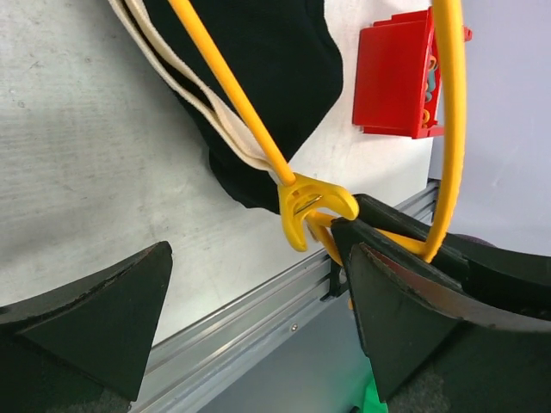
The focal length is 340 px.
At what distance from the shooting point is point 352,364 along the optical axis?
1.849ft

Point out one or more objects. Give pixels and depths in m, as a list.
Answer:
- red bin [392,77]: 0.342 m

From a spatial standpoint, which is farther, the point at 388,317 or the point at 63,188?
the point at 63,188

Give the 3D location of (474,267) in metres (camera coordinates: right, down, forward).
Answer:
(0.100, 0.028, 0.167)

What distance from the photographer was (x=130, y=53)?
19.0 centimetres

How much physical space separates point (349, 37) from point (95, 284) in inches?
13.55

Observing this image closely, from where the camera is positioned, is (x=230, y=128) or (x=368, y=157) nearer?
(x=230, y=128)

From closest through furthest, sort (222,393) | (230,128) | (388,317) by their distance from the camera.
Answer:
(388,317)
(230,128)
(222,393)

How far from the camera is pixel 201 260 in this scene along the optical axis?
0.264 meters

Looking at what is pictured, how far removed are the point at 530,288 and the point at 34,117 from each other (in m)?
0.254

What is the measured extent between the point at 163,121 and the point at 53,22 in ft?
0.238

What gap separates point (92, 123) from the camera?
0.602 feet

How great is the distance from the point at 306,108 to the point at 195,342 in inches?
8.53

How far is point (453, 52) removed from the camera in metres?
0.105

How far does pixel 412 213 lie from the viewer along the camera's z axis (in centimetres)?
62.3

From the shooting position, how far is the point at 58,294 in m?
0.087

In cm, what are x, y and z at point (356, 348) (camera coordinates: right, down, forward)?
(13.9, 23.1, 56.1)

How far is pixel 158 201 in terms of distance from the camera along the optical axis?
0.225 m
